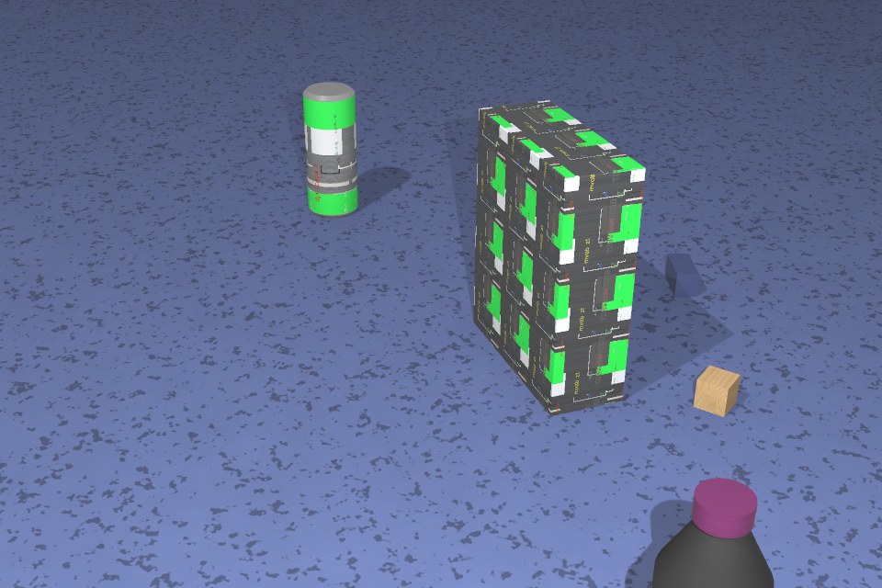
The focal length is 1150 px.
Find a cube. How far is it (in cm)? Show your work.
Position in the image: (717, 390)
Edge pixels: (709, 412), (723, 369)
Apparent span = sqrt((723 - 709)^2 + (412 - 369)^2) = 45 px
True span: about 3.5 cm
Depth = focal length * true span / apparent span = 1150 * 3.5 / 45 = 89.4 cm
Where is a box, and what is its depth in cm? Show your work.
Position in the image: (556, 253)
Edge pixels: (555, 414), (562, 110)
Apparent span = sqrt((562 - 555)^2 + (414 - 110)^2) = 304 px
True span: about 24.0 cm
Depth = focal length * true span / apparent span = 1150 * 24.0 / 304 = 90.8 cm
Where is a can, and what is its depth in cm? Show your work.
Position in the image: (331, 149)
Edge pixels: (328, 82), (332, 217)
Apparent span = sqrt((332 - 328)^2 + (217 - 82)^2) = 135 px
True span: about 14.0 cm
Depth = focal length * true span / apparent span = 1150 * 14.0 / 135 = 119.3 cm
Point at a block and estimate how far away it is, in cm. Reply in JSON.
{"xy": [682, 275], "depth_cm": 106.0}
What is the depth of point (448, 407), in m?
0.905
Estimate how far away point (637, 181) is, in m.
0.824
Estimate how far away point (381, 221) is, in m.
1.212
